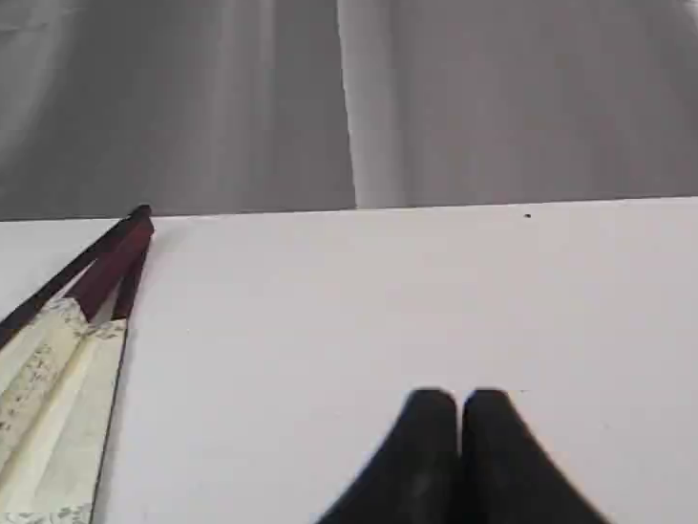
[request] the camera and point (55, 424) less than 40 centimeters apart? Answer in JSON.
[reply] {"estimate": false}
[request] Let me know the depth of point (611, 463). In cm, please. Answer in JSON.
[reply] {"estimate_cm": 41.0}
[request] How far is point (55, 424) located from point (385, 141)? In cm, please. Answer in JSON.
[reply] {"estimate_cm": 103.3}
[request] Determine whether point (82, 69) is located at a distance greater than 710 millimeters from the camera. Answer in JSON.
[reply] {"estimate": true}
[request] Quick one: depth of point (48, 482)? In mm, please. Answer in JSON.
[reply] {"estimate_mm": 446}
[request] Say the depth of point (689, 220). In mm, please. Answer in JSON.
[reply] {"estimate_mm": 633}
